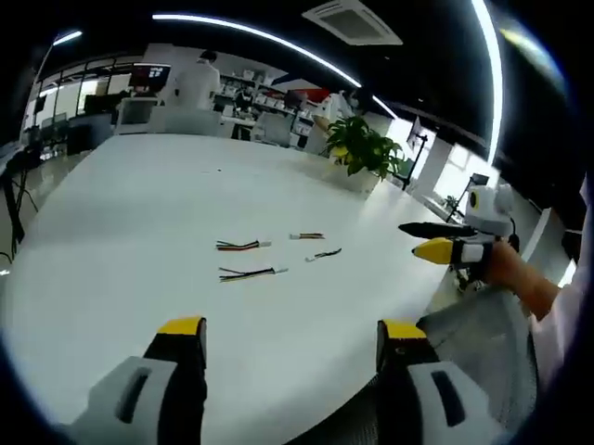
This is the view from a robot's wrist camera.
Between the surface at (x=264, y=348) and the surface at (x=234, y=328), the distance is 38 millimeters.
The estimated depth of the surface at (x=291, y=255) from the camera is 320 millimeters.
In this image, the depth of the surface at (x=315, y=174) is roughly 851 millimeters.
As far as I can tell, the surface at (x=264, y=348) is 173 millimeters from the camera.
Along the camera's viewing axis, the surface at (x=243, y=222) is 350 millimeters out.
